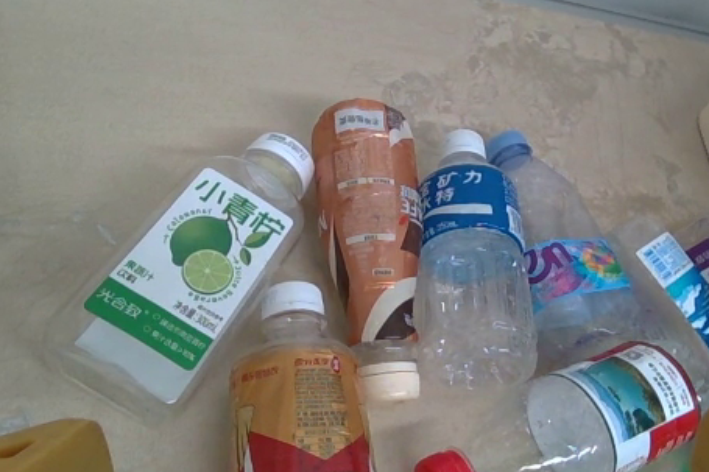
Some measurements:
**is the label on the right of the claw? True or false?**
False

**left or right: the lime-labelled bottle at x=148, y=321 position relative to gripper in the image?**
Left

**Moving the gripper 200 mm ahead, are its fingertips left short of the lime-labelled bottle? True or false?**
False

